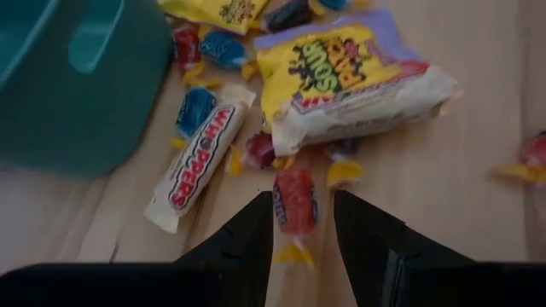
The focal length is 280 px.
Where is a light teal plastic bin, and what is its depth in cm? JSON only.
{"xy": [86, 47], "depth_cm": 20.4}
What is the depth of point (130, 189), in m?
0.16
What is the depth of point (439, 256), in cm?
5.8
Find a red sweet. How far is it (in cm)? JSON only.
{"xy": [294, 199], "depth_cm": 12.4}
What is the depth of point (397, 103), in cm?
11.2
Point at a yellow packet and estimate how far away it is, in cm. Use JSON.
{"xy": [230, 14], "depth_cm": 17.9}
